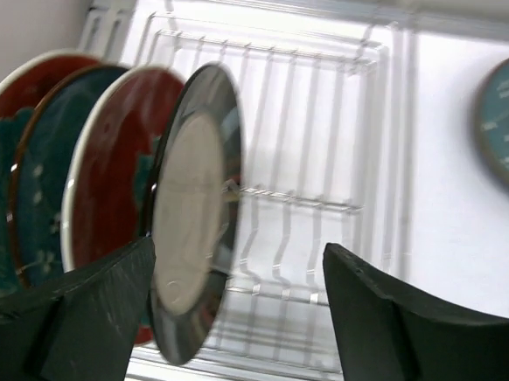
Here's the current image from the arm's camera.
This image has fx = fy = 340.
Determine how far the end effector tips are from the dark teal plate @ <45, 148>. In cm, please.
~13.7 cm.
